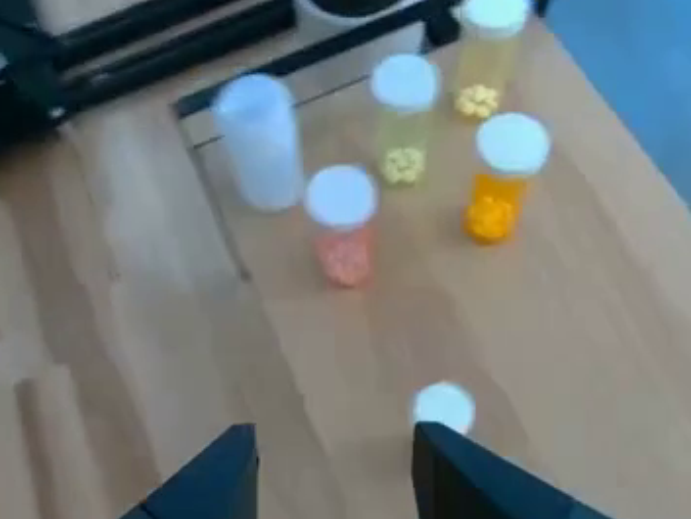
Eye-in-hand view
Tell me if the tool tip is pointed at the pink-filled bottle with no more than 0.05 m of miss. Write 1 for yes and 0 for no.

1

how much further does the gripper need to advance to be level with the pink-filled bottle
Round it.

Around 0.15 m.

